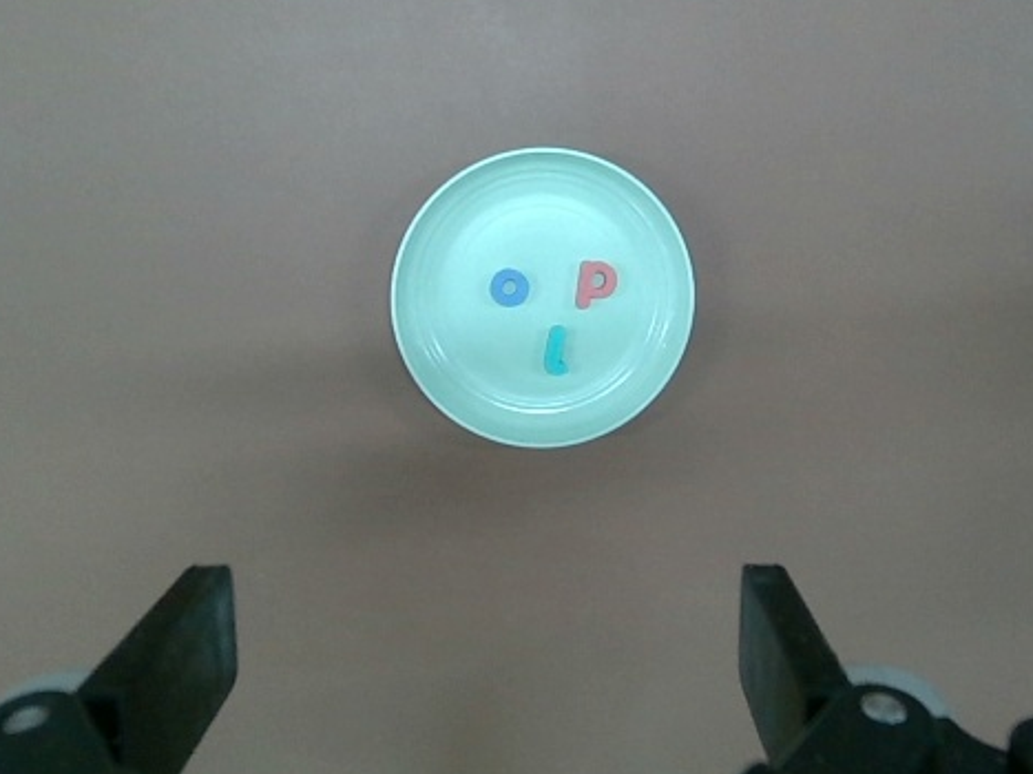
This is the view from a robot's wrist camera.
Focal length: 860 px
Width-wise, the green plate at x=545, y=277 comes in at 7.7 inches.
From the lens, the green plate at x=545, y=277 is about 22.8 inches away.
